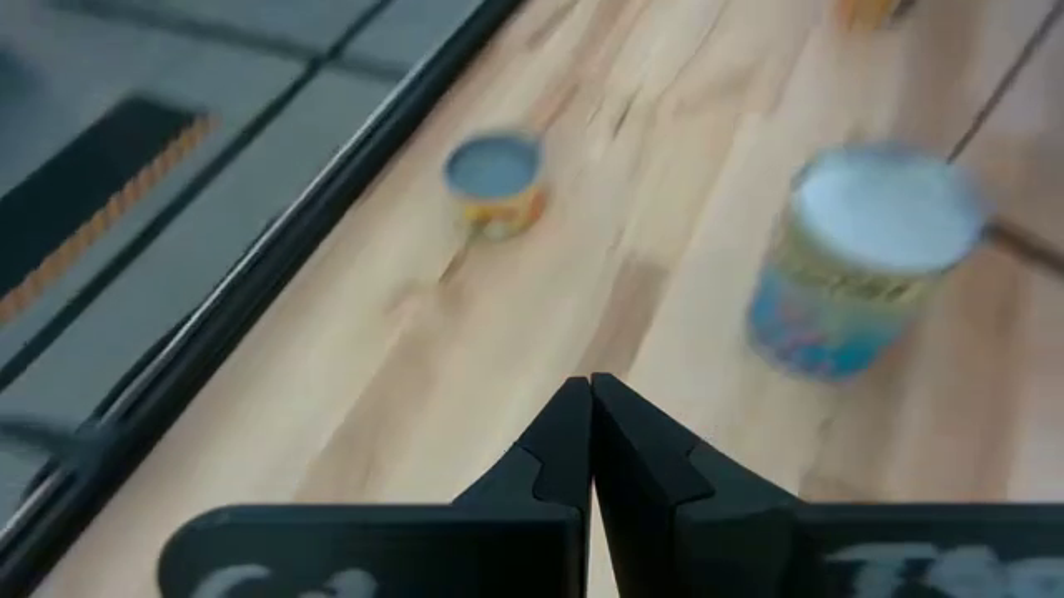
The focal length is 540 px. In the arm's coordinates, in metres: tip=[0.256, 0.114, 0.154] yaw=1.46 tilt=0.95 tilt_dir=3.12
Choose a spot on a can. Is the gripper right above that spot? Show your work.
Can: at (881, 223)
Going straight down, the gripper lands at: (603, 547)
Gap right in the picture ≈ 0.114 m
Gap up in the picture ≈ 0.094 m
Picture right, in the arm's axes = (cos(yaw), sin(yaw)) = (cos(1.46), sin(1.46)) = (0.111, 0.994)
Picture up, in the arm's axes = (-sin(yaw), cos(yaw)) = (-0.994, 0.111)
Move = gap right × picture right + gap up × picture up = 0.114 × (0.111, 0.994) + 0.094 × (-0.994, 0.111) = (-0.081, 0.124) m
Goal = tip + move = (0.256, 0.114) + (-0.081, 0.124) = (0.175, 0.238) m
Distance to move = √((-0.081)² + 0.124²) = 0.148 m
Lined up (within 0.02 m)? 0.148 ≥ 0.02, so no
